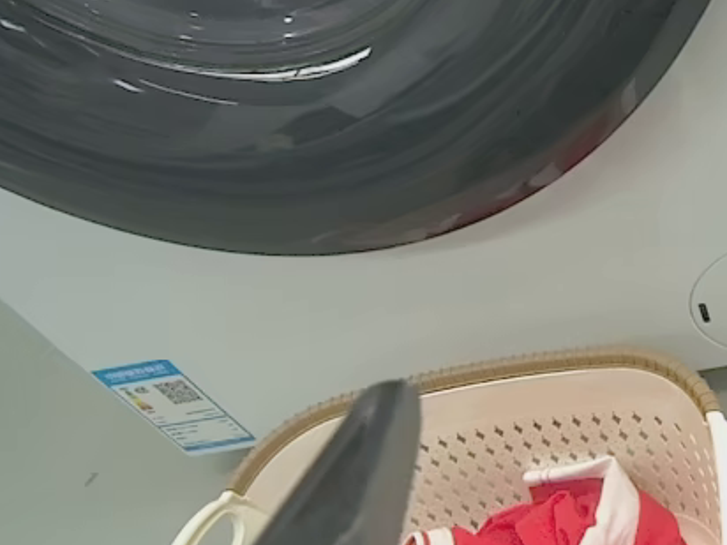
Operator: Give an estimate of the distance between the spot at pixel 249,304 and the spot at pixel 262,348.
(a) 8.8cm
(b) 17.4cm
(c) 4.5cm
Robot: (c)
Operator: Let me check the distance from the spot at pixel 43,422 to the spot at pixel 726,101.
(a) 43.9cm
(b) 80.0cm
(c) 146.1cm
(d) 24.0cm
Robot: (b)
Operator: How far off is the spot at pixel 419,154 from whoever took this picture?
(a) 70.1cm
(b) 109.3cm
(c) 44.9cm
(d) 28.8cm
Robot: (c)
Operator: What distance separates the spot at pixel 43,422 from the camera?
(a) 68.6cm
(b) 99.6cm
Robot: (b)
